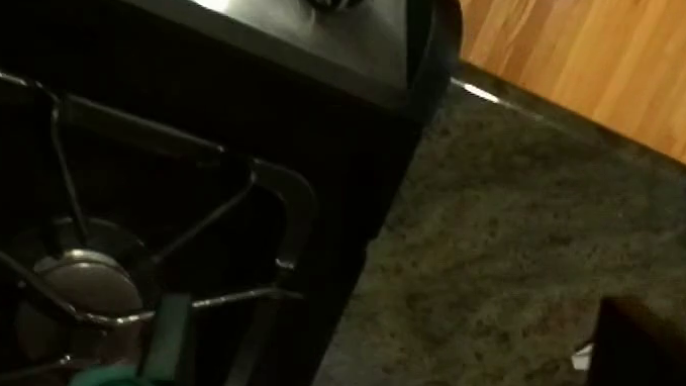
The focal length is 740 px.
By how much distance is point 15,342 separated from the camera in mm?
368

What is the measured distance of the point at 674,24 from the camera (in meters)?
1.799

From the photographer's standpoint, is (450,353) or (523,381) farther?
(523,381)

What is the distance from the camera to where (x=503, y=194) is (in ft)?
1.717

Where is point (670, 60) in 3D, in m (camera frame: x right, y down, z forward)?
(0.737, -0.298, 1.827)

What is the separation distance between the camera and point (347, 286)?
481 mm

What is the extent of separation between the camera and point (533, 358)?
0.594 metres

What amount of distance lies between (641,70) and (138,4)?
164.1 centimetres

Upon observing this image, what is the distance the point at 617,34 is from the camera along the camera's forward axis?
68.22 inches

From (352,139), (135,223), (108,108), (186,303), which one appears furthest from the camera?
(352,139)

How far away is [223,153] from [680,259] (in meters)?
0.412

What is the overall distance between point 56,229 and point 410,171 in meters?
0.222

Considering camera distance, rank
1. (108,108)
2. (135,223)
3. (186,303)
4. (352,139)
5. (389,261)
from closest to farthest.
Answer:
(186,303) < (108,108) < (135,223) < (352,139) < (389,261)

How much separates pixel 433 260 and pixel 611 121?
141.6cm

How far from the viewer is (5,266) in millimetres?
351

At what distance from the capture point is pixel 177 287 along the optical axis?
1.379ft

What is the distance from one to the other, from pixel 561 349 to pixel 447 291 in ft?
0.444

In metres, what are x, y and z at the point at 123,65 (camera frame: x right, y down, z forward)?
(-0.110, -0.064, 0.366)

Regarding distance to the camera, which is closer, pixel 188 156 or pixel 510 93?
pixel 188 156

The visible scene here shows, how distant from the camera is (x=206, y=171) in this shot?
40.2 centimetres

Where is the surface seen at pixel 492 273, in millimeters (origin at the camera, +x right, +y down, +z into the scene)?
(105, 58, 544)

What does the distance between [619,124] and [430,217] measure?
4.764 feet

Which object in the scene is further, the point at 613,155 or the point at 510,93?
the point at 613,155
